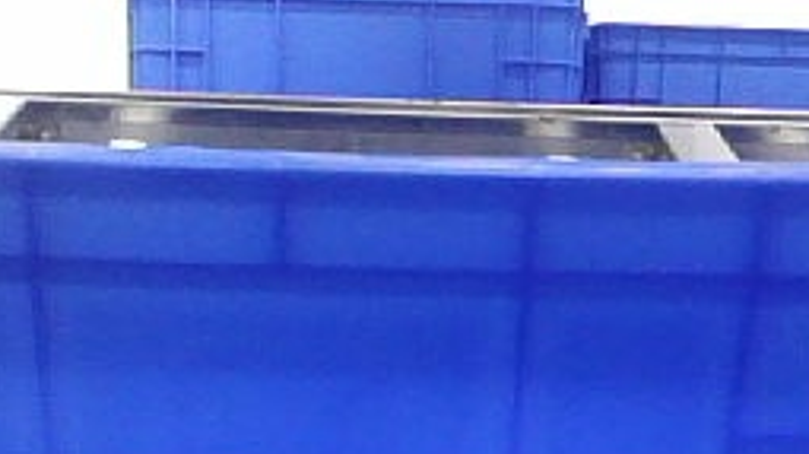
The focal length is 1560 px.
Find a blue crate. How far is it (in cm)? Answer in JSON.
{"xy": [242, 30], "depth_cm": 146.7}
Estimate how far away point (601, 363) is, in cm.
45.1
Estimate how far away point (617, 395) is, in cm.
45.6
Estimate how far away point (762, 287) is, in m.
0.441
